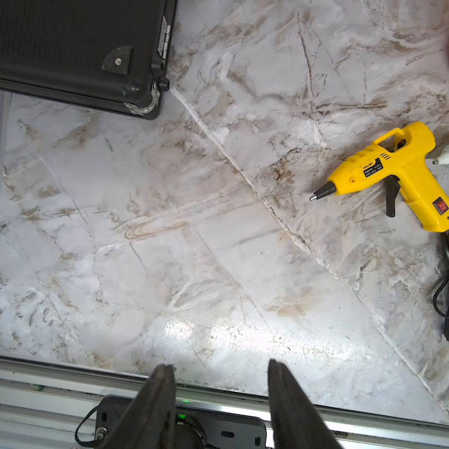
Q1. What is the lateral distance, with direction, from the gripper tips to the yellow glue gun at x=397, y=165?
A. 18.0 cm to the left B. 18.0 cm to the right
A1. B. 18.0 cm to the right

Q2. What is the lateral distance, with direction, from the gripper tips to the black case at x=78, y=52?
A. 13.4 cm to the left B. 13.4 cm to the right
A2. A. 13.4 cm to the left

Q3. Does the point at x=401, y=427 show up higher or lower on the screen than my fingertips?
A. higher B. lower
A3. B. lower

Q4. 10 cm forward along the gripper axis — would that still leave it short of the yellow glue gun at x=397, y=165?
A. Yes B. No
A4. A. Yes

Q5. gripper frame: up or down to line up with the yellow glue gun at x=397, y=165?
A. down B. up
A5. B. up

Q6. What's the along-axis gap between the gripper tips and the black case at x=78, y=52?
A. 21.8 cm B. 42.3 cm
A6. A. 21.8 cm

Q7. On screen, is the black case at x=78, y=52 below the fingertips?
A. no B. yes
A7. A. no

